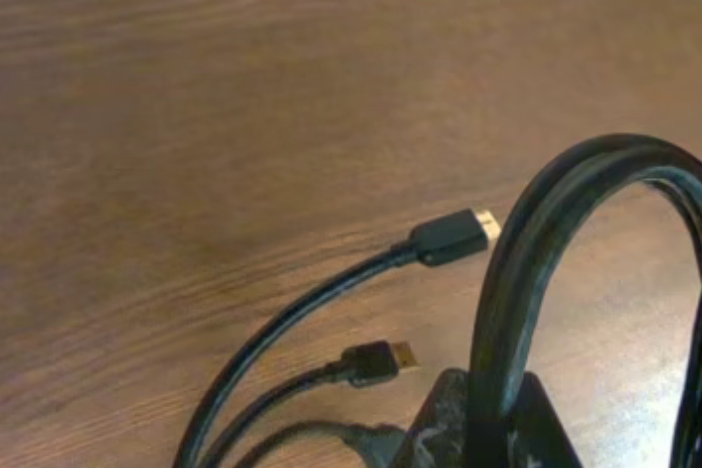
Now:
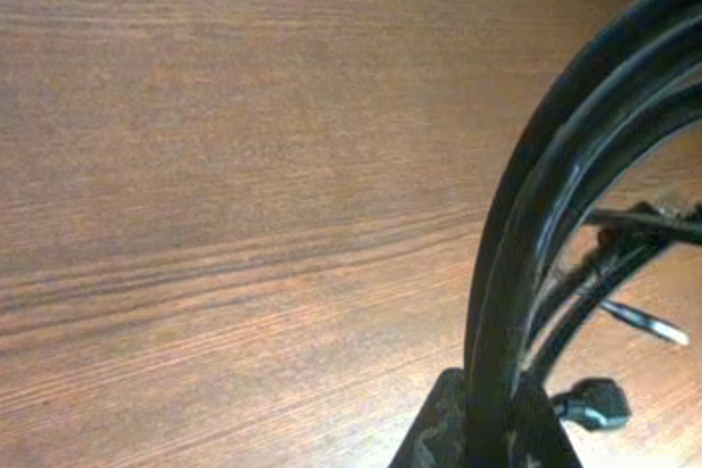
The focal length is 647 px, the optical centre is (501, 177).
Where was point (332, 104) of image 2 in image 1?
[627, 29]
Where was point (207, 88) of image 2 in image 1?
[513, 27]
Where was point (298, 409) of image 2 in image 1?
[633, 335]
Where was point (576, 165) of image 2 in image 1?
moved
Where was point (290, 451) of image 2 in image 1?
[630, 374]
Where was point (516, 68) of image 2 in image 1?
out of view
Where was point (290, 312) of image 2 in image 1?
[614, 241]
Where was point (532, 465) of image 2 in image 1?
on the gripper
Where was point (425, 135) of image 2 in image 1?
out of view
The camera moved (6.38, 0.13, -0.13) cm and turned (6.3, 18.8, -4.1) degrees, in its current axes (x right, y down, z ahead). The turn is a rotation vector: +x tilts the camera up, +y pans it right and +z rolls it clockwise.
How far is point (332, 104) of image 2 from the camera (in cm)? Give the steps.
Same point in image 1: (627, 29)
Lens distortion: small
Corrected for the turn = (627, 29) rotated by (-6.3, -18.8, 4.1) degrees = (420, 106)
Parallax in x = 420 - 332 = 88 px
Pixels from centre = 420 - 501 = -81 px
Depth = (focal length * move right - pixels from centre * move ahead) / parallax = (647 * 6.38 - (-81) * (-0.13)) / 88 = (4127.86 - 10.53) / 88 = 4117.33 / 88 = 46.8 cm
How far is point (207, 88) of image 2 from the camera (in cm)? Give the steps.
Same point in image 1: (513, 27)
Lens distortion: small
Corrected for the turn = (513, 27) rotated by (-6.3, -18.8, 4.1) degrees = (305, 89)
Parallax in x = 305 - 207 = 98 px
Pixels from centre = 305 - 501 = -196 px
Depth = (focal length * move right - pixels from centre * move ahead) / parallax = (647 * 6.38 - (-196) * (-0.13)) / 98 = (4127.86 - 25.48) / 98 = 4102.38 / 98 = 41.9 cm
